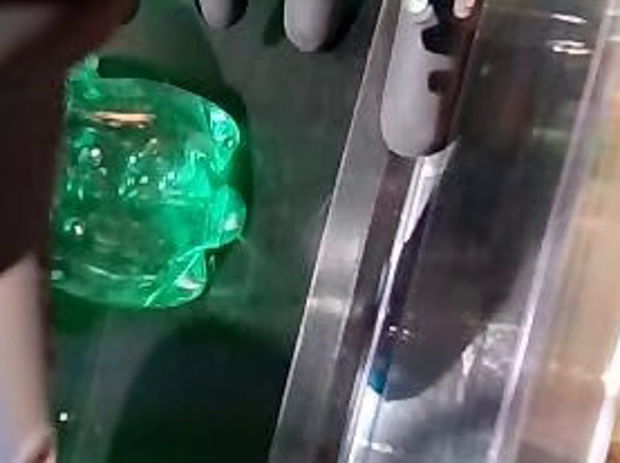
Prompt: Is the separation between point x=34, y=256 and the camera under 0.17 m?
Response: Yep.

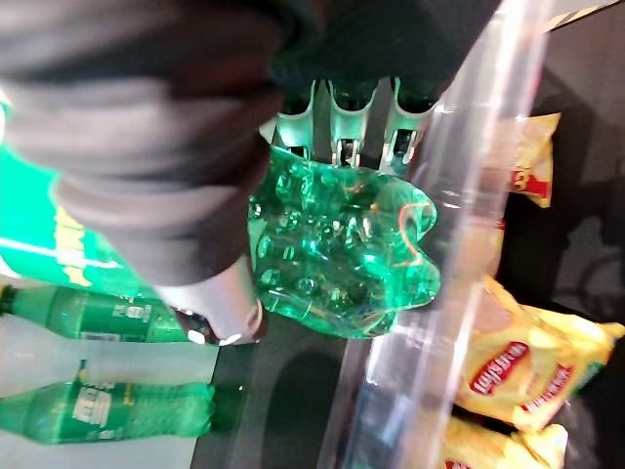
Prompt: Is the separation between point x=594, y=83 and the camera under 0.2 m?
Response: Nope.

